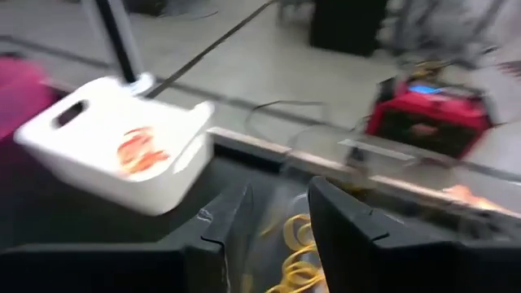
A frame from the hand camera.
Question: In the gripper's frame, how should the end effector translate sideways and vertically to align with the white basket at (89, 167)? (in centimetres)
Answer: Move 19.2 centimetres left and 6.6 centimetres down.

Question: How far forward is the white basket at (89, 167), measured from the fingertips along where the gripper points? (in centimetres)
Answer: Still 15.9 centimetres.

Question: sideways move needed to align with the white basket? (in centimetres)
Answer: Around 19.2 centimetres left.

